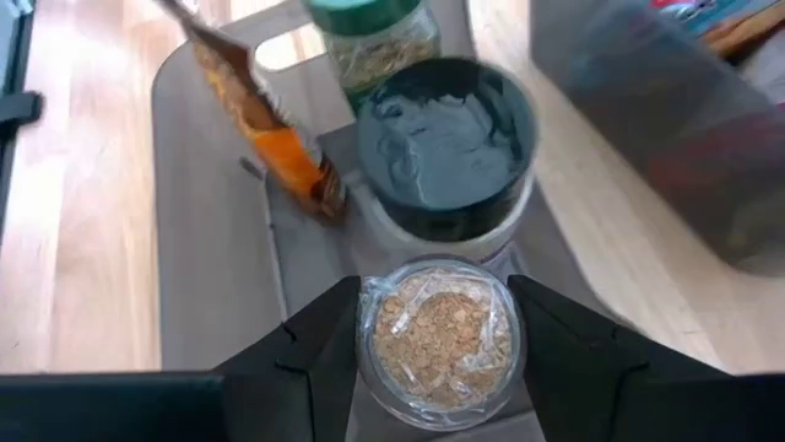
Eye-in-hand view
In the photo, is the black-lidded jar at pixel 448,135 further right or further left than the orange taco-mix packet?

right

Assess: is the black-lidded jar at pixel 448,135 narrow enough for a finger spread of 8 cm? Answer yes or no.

Yes

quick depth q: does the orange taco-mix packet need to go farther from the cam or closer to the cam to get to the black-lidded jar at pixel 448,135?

closer

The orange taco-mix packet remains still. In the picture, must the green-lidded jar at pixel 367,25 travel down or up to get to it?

down

